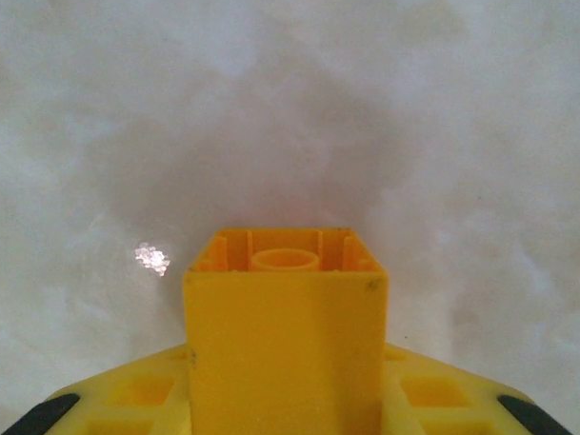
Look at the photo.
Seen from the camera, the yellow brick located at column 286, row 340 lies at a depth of 63 millimeters.
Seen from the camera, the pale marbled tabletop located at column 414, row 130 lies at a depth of 85 millimeters.
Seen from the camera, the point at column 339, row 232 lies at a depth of 86 millimeters.
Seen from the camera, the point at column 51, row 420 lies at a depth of 56 millimeters.
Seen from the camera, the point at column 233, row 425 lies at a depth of 65 millimeters.
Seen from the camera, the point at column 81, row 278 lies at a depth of 91 millimeters.
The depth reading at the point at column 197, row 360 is 62 millimeters.
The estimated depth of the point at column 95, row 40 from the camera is 81 millimeters.
